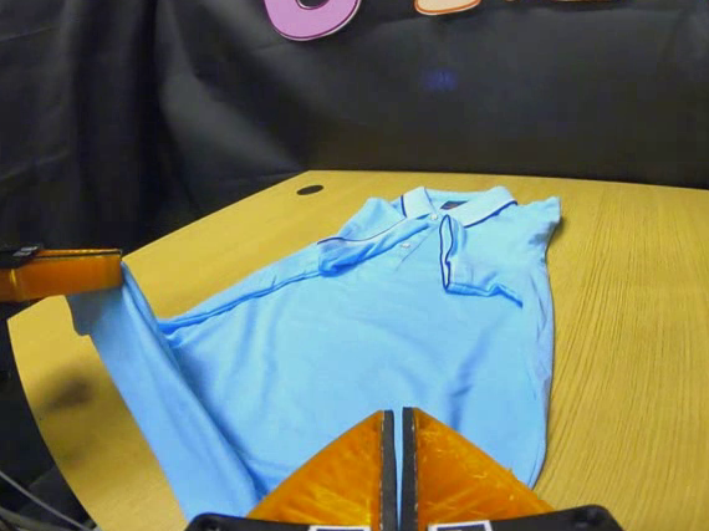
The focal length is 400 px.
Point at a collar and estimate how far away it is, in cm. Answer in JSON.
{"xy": [423, 202], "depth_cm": 57.1}
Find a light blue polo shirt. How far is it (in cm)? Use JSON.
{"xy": [394, 320], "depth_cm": 33.0}
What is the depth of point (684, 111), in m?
0.47
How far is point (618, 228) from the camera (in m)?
0.43
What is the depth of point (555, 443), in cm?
19.0
